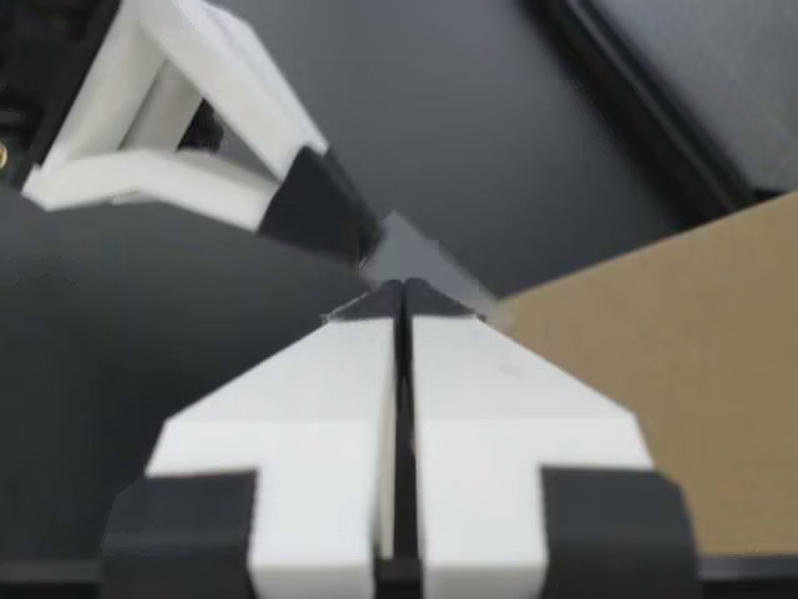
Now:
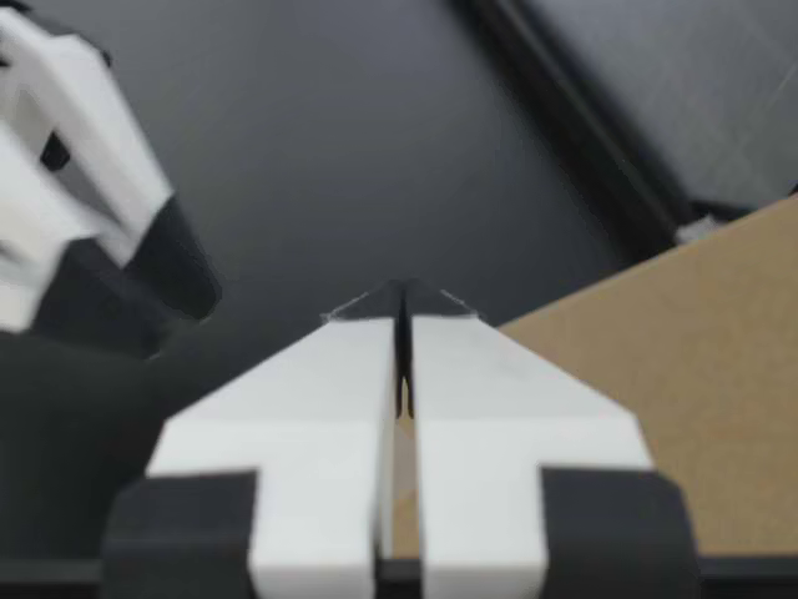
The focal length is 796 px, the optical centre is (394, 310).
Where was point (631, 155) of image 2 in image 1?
[697, 146]
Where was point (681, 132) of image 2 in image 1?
[744, 127]
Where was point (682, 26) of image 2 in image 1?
[747, 33]
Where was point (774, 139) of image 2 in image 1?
out of view
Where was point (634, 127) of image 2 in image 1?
[700, 122]
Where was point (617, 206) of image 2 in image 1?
[683, 194]
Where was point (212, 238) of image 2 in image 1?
hidden
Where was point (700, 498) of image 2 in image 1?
[761, 412]
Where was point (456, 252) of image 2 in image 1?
[534, 231]
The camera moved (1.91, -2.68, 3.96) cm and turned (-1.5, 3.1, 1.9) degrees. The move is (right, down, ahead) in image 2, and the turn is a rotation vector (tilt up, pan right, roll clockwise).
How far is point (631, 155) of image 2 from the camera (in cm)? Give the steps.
In image 1: (697, 146)
Lens distortion: small
Corrected for the turn = (697, 146) rotated by (1.5, -3.1, -1.9) degrees = (644, 118)
Parallax in y = 118 − 155 = -37 px
Pixels from centre = 118 − 310 = -192 px
Depth = (focal length × move down − pixels from centre × move ahead) ÷ parallax = (796 × (-2.68) − (-192) × 3.96) ÷ (-37) = (-2133.28 − (-760.32)) ÷ (-37) = -1372.96 ÷ (-37) = 37.1 cm
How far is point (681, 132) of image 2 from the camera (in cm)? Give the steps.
In image 1: (744, 127)
Lens distortion: small
Corrected for the turn = (744, 127) rotated by (1.5, -3.1, -1.9) degrees = (689, 98)
Parallax in y = 98 − 132 = -34 px
Pixels from centre = 98 − 310 = -212 px
Depth = (focal length × move down − pixels from centre × move ahead) ÷ parallax = (796 × (-2.68) − (-212) × 3.96) ÷ (-34) = (-2133.28 − (-839.52)) ÷ (-34) = -1293.76 ÷ (-34) = 38.1 cm
